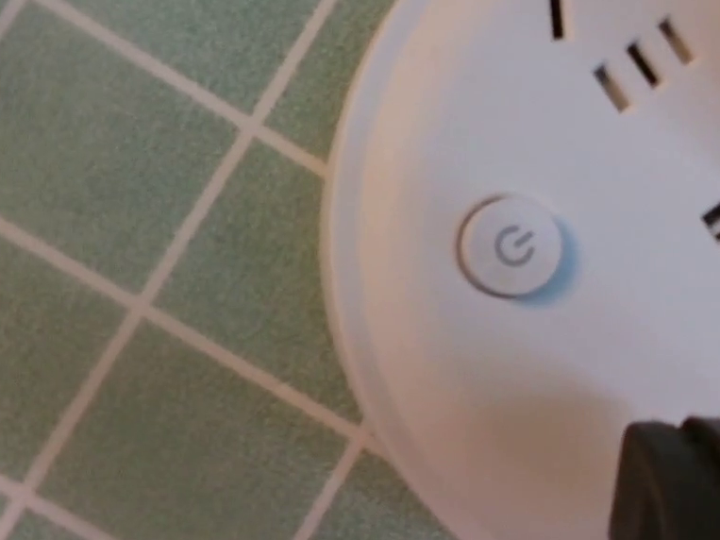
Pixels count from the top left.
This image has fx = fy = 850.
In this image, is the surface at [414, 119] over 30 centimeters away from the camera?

No

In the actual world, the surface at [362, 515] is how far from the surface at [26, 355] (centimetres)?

6.8

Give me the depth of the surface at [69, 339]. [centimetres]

15.4

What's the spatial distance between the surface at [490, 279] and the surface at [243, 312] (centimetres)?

5.0

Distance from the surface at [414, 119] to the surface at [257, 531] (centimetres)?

8.1

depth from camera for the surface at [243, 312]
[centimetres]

15.8

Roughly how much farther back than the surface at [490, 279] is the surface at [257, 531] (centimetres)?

2.9

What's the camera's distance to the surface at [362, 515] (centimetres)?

16.0

